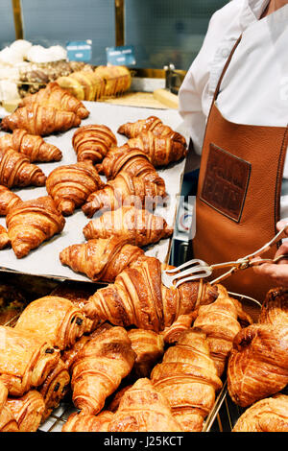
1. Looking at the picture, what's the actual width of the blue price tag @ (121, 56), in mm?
around 74 mm
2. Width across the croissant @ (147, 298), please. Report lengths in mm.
around 86 mm
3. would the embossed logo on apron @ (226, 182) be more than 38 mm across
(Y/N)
Y
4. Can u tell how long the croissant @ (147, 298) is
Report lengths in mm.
around 160 mm
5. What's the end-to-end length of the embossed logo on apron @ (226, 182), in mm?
around 113 mm
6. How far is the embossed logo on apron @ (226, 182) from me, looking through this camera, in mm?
around 922 mm
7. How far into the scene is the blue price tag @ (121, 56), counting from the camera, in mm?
around 1530 mm
